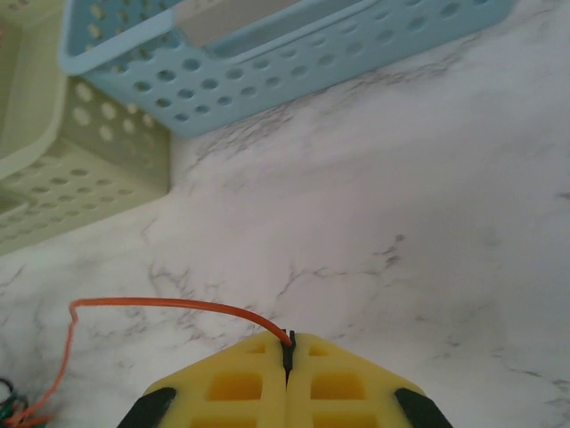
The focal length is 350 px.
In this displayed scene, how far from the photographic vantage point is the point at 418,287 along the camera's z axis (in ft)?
0.494

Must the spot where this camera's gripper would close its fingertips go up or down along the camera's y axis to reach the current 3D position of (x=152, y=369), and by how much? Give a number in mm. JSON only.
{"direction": "down", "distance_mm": 48}

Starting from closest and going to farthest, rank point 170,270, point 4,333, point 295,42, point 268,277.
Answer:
point 295,42 < point 268,277 < point 170,270 < point 4,333

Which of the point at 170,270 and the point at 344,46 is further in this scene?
the point at 170,270

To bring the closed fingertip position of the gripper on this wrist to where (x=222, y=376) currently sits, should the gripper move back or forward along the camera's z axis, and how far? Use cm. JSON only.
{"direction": "back", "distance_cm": 2.2}

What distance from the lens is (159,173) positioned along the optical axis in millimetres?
218

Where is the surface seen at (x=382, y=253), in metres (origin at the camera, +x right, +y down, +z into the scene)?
(0.045, 0.017, 0.161)

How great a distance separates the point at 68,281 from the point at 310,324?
0.579 ft

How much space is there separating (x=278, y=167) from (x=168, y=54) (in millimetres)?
78

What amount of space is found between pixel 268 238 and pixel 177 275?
6.0cm

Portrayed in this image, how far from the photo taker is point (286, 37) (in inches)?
6.07

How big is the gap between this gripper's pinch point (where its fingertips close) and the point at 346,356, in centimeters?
2.2

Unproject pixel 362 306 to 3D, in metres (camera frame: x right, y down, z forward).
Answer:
(0.034, 0.040, 0.157)

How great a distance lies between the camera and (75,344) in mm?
218

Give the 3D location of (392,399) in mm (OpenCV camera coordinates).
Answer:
(19, 32, 61)

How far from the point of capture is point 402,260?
0.156 meters

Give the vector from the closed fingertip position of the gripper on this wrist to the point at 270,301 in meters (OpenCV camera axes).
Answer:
(-0.008, 0.007, 0.082)

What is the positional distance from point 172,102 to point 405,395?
0.177 meters

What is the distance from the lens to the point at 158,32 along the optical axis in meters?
0.137

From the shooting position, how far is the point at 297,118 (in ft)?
0.669

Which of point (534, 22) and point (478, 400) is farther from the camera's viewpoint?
point (534, 22)

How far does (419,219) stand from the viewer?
15.9 cm

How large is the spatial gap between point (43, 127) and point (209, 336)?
25.3 cm

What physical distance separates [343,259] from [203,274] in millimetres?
80

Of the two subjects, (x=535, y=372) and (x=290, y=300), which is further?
(x=290, y=300)

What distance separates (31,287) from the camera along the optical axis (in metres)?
0.252

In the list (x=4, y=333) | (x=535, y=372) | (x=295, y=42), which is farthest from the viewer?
(x=4, y=333)
